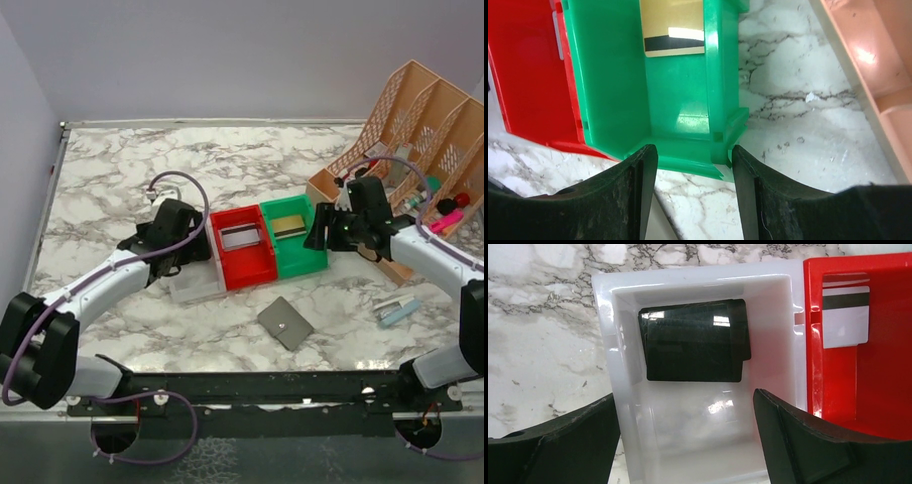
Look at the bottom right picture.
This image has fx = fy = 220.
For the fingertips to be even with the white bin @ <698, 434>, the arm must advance seven millimetres.
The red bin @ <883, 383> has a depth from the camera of two hundred nine millimetres.
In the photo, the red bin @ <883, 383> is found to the right of the gripper.
